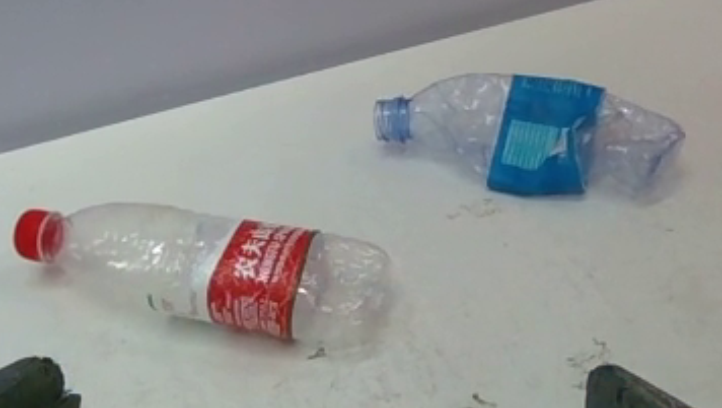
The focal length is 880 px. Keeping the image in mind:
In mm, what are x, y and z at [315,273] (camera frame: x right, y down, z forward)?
(-25, 38, 482)

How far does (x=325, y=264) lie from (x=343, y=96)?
0.777 feet

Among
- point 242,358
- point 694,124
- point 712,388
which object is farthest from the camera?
point 694,124

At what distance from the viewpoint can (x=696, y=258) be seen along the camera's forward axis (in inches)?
21.19

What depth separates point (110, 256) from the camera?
50.7 centimetres

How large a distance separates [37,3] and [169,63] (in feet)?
0.350

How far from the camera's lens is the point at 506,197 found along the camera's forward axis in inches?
23.23

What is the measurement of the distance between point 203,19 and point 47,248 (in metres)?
0.231

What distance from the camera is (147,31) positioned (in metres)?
0.664

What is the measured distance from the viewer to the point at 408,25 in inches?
29.41

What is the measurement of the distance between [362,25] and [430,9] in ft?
0.202

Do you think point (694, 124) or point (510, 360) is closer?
point (510, 360)

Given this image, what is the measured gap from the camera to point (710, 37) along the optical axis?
0.728m

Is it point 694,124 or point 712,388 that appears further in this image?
point 694,124

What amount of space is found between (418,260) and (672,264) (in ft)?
0.507

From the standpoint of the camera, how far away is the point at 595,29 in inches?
29.33

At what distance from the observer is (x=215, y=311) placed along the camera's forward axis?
1.595ft

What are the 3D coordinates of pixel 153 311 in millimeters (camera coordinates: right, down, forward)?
(-126, 66, 529)

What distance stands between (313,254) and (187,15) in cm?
26.8

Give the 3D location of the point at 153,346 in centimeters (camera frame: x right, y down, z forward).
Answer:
(-12.2, 8.3, 50.8)

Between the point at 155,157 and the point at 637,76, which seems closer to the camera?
the point at 155,157

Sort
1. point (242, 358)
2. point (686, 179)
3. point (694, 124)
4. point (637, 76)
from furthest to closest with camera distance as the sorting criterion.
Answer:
point (637, 76) > point (694, 124) > point (686, 179) > point (242, 358)

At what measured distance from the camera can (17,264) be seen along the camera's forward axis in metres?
0.566
